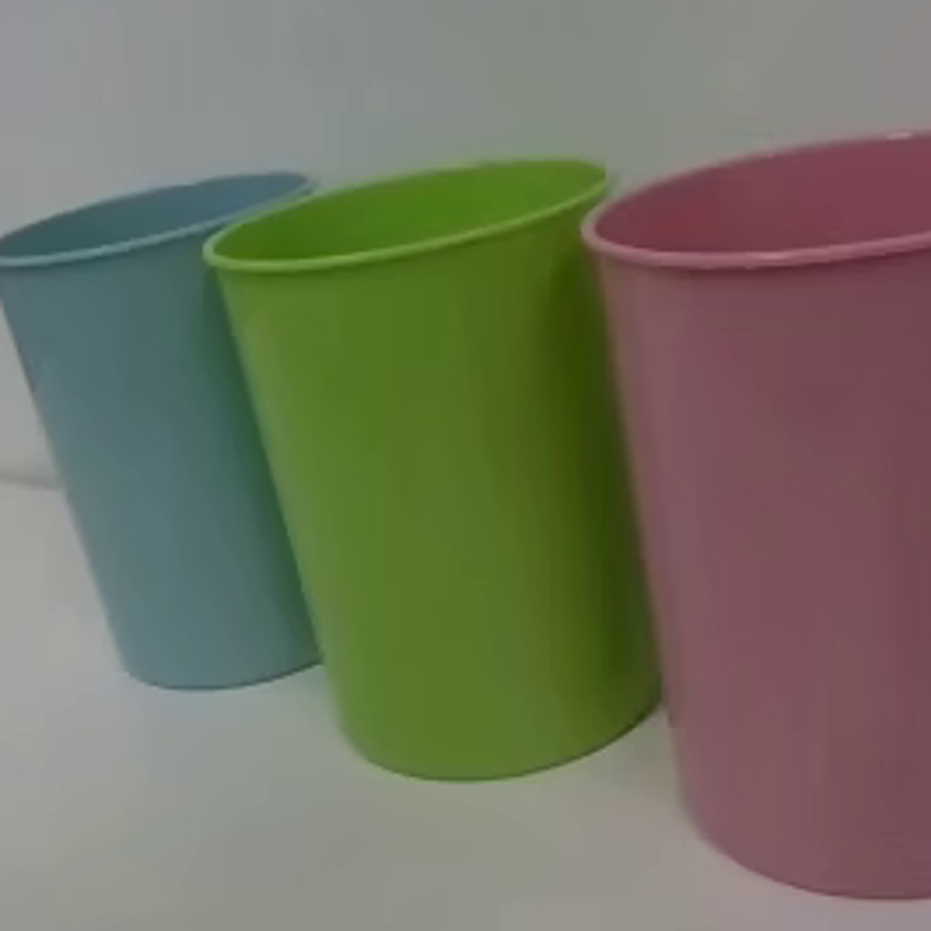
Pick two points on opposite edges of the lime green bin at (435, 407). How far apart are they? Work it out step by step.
True size ≈ 26.0 cm
Edges: (402, 181), (468, 776)
Size in the image = √((468 − 402)² + (776 − 181)²) = 599 px
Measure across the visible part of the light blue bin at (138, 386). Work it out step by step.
True size ≈ 25.5 cm
Edges: (144, 189), (155, 682)
Size in the image = √((155 − 144)² + (682 − 189)²) = 493 px
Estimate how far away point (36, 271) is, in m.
0.598
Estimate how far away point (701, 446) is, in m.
0.412
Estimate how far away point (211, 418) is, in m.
0.621
